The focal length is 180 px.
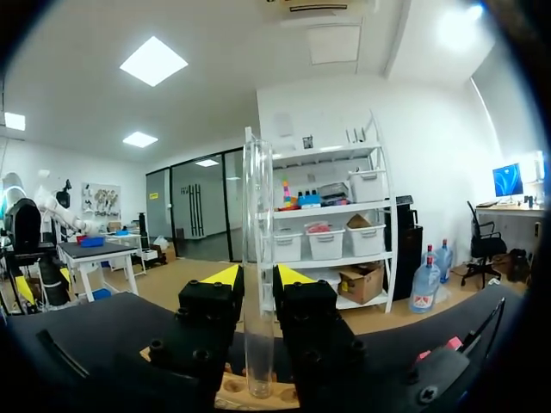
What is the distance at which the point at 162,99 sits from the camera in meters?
2.040

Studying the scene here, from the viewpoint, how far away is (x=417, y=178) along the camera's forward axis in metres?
1.480

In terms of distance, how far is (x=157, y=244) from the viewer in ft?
11.228

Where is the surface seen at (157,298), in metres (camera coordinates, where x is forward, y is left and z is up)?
(1.756, 1.345, -1.258)

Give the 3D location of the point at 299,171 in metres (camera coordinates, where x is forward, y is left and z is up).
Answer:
(1.896, -0.376, 0.297)

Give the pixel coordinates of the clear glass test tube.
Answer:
(256, 214)

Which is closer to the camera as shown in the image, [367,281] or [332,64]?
[367,281]

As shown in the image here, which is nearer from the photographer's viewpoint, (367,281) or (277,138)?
(367,281)

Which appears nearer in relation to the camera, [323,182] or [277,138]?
[323,182]

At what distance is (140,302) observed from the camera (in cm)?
39.7

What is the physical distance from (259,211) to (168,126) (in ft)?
11.830

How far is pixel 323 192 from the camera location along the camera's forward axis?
1.483m

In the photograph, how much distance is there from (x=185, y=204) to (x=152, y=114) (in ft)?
7.095

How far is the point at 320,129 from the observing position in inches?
70.93

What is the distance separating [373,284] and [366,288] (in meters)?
0.091

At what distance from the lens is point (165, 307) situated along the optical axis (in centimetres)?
158.5

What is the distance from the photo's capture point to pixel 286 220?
188.6cm

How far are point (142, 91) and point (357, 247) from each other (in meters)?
3.032
